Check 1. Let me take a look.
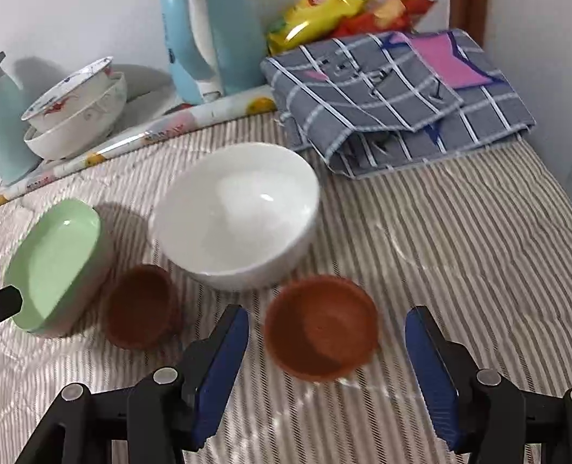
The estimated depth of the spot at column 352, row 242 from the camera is 0.260 m.
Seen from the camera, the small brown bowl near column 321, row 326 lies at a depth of 0.215 m.
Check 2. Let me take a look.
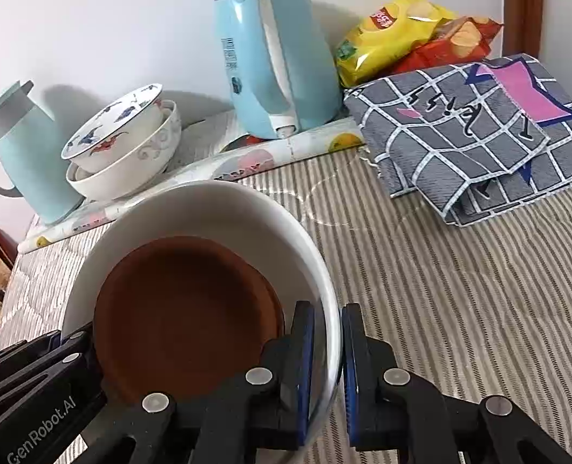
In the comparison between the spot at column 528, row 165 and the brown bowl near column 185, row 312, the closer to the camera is the brown bowl near column 185, row 312.
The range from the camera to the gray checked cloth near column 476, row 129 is 0.287 m.
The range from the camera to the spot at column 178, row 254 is 0.124 m.
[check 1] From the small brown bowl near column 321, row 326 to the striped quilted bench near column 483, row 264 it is 0.134 m.
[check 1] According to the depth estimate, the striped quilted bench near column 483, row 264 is 0.224 m from the camera.
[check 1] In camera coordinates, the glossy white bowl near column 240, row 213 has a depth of 0.273 m.
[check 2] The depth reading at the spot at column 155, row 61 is 0.449 m.
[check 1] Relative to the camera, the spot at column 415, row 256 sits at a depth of 0.241 m.
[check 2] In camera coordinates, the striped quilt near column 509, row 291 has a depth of 0.224 m.
